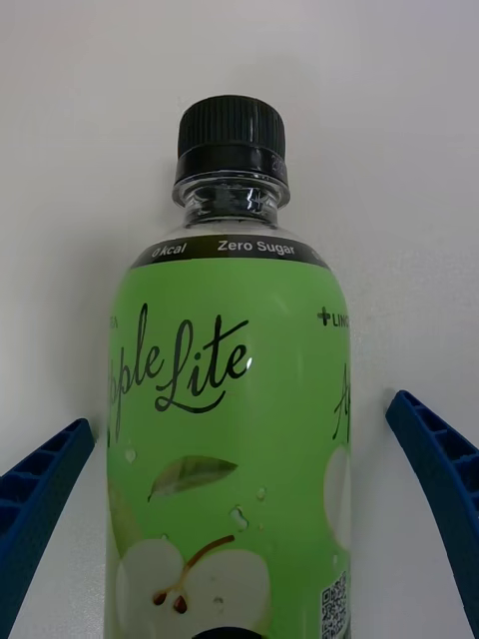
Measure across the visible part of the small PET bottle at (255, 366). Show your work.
Actual size ≈ 5.6 cm
Edges: (109, 366), (349, 367)
Size in the image = √((349 − 109)² + (367 − 366)²) = 240 px
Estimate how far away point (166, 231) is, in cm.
14.1
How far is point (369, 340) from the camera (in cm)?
13.7
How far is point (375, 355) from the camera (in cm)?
13.6
